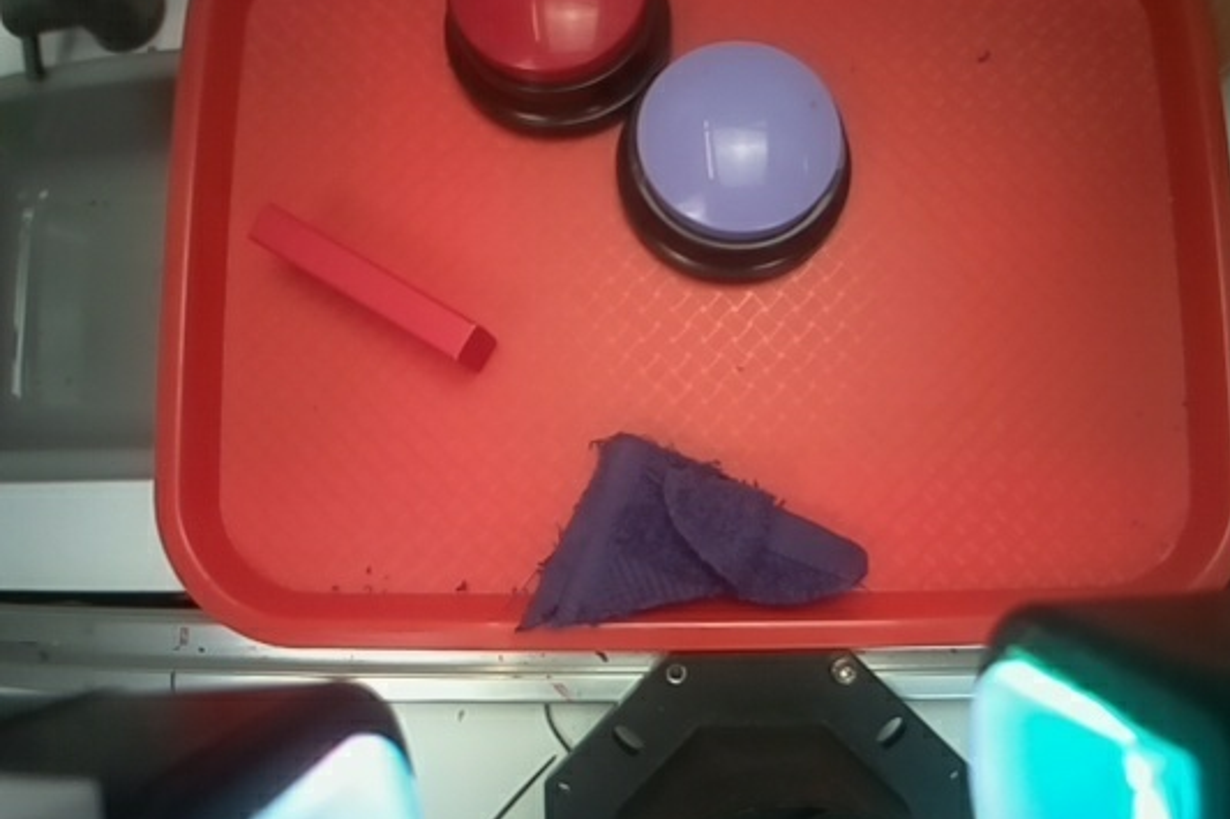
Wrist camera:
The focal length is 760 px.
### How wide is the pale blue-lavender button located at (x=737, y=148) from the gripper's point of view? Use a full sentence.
The span of the pale blue-lavender button located at (x=737, y=148) from edge to edge is 75 mm.

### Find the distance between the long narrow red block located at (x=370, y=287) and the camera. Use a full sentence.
The long narrow red block located at (x=370, y=287) is at a depth of 259 mm.

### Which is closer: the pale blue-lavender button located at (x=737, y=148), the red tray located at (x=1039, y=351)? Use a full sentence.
Of the red tray located at (x=1039, y=351) and the pale blue-lavender button located at (x=737, y=148), the one nearer the lens is the pale blue-lavender button.

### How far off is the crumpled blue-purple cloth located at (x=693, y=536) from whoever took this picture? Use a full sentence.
The crumpled blue-purple cloth located at (x=693, y=536) appears at a camera distance of 262 mm.

